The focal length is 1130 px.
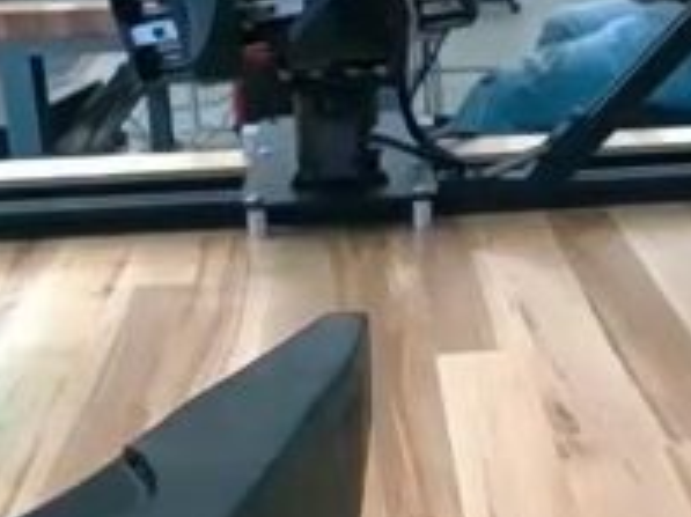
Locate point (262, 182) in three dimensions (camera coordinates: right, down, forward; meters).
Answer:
(-0.053, -0.052, 0.766)

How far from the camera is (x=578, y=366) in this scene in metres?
0.545

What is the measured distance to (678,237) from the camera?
2.247ft

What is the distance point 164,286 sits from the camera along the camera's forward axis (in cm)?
67.0

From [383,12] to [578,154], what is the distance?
0.736 ft

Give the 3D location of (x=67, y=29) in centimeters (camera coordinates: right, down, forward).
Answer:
(-32.9, -27.9, 139.8)

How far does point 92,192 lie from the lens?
31.57 inches

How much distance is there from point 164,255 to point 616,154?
12.55 inches

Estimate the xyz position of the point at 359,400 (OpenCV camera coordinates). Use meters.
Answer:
(0.002, 0.012, 0.101)

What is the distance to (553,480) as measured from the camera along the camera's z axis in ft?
1.495

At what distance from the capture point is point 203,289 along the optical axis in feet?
2.167

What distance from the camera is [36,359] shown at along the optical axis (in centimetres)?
59.6

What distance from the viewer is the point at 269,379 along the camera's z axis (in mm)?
90

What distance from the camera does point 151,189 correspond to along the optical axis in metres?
0.799
